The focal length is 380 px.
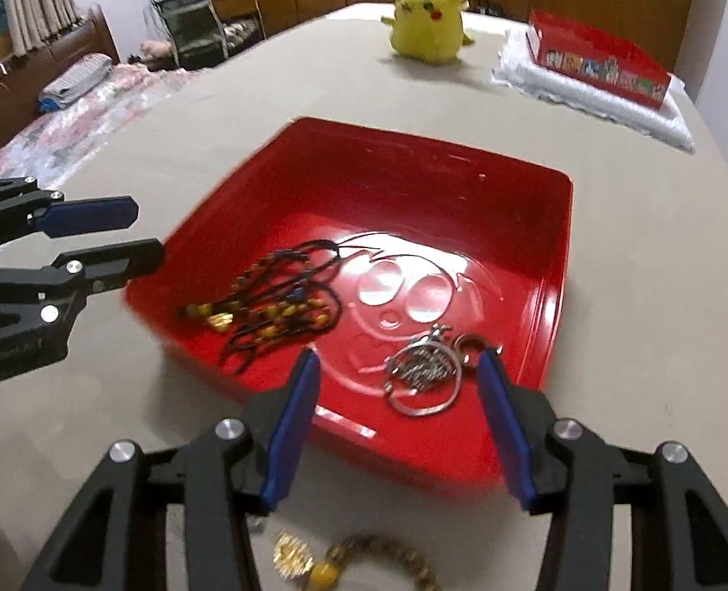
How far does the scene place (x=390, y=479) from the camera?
19.9 centimetres

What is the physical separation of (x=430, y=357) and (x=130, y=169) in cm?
46.0

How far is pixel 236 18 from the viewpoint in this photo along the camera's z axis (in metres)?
1.961

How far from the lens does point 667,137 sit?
15.93 inches

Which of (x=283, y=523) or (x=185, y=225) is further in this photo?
(x=185, y=225)

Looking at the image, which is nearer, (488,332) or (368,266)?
(488,332)

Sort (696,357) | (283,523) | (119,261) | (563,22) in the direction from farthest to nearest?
(563,22) → (696,357) → (283,523) → (119,261)

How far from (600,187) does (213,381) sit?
0.407 meters

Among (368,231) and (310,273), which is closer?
(310,273)

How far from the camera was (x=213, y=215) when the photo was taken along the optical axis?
0.273m

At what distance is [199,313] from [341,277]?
0.114 metres

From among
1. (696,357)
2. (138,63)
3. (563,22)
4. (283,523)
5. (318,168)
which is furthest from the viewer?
(138,63)

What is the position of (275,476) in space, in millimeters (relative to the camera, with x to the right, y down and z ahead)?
(-18, 37, 69)

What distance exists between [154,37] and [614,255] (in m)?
3.242

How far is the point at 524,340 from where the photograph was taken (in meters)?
0.246

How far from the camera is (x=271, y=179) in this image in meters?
0.320

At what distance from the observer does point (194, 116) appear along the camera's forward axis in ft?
1.611

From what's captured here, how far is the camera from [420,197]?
319 millimetres

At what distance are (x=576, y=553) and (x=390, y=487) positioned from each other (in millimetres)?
176

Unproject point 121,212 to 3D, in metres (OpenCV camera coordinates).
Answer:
(-0.130, -0.041, 0.167)

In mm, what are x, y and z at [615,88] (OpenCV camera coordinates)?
(405, -333, 446)

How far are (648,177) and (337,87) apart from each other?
449 mm

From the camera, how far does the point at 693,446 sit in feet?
0.581
